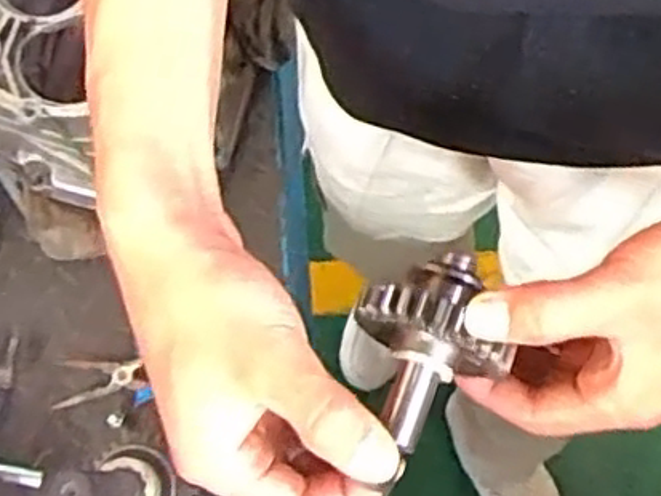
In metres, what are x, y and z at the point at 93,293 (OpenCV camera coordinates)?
(-0.185, 0.035, 0.730)

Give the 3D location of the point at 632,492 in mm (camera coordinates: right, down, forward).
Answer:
(415, 332, 1290)

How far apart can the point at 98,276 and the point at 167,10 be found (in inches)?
16.19

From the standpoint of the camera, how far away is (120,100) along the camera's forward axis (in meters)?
0.35

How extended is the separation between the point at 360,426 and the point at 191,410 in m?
0.06

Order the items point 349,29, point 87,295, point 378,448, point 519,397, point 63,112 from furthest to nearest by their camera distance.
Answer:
point 87,295
point 63,112
point 349,29
point 519,397
point 378,448

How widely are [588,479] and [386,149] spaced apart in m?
0.86

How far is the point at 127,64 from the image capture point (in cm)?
34.9

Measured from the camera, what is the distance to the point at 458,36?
0.42m

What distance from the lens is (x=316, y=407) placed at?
31.4cm

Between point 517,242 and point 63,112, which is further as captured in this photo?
point 517,242

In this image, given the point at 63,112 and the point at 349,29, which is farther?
the point at 63,112

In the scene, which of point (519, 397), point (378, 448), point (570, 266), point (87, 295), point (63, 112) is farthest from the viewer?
point (87, 295)

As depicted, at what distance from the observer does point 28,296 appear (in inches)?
28.34

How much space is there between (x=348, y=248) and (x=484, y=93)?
82.3 centimetres

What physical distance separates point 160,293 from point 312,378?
0.07m

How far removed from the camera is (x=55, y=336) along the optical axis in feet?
2.35

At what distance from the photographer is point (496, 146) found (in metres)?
0.52

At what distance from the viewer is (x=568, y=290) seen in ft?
1.03

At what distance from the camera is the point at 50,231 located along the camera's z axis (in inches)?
27.39

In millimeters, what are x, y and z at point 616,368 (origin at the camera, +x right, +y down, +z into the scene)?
(105, 44, 340)

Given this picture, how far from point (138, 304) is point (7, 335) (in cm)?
40.5

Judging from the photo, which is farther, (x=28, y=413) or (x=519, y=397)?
(x=28, y=413)
